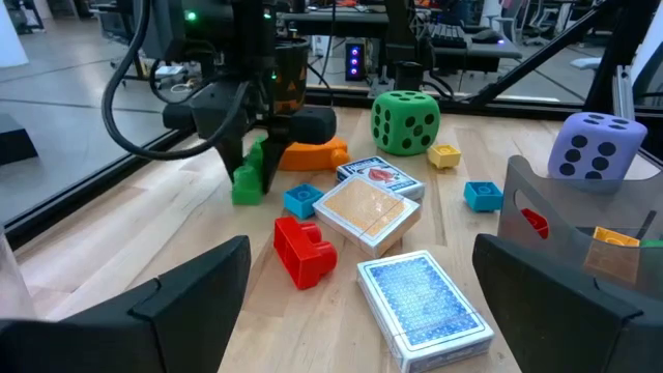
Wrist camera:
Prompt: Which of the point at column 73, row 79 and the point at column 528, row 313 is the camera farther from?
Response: The point at column 73, row 79.

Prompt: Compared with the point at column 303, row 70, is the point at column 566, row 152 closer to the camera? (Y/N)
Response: Y.

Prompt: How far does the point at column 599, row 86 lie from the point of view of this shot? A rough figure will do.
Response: 63 centimeters.

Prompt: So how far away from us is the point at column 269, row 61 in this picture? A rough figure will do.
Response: 35 centimeters.

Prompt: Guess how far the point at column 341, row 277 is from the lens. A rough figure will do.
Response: 30 centimeters.

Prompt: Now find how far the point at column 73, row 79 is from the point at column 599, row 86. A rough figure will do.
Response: 537 centimeters.

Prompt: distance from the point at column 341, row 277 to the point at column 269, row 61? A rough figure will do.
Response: 23 centimeters.

